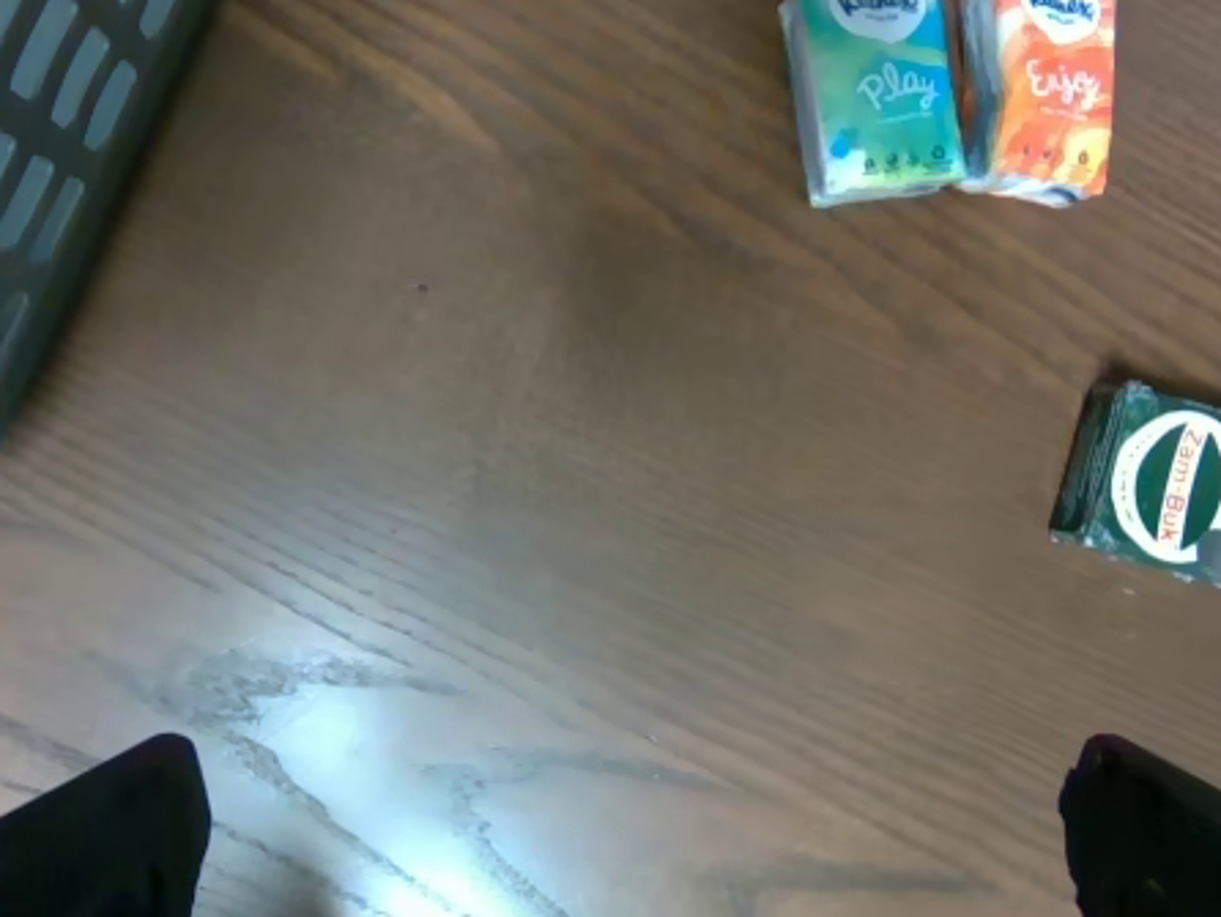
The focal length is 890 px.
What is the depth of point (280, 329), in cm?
31.0
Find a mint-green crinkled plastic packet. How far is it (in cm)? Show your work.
Location: (869, 31)
Edges: (795, 96), (952, 75)
Size in the image = sqrt((952 - 795)**2 + (96 - 75)**2) = 158 px
True size ~ 5.4 cm
Distance = focal length * true size / size in the image = 890 * 5.4 / 158 = 30.4 cm
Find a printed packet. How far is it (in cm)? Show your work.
Location: (1038, 23)
Edges: (973, 94), (1112, 94)
Size in the image = 1112 - 973 = 139 px
True size ~ 5.1 cm
Distance = focal length * true size / size in the image = 890 * 5.1 / 139 = 32.7 cm
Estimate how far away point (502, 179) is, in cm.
31.7
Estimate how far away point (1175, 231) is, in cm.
34.7
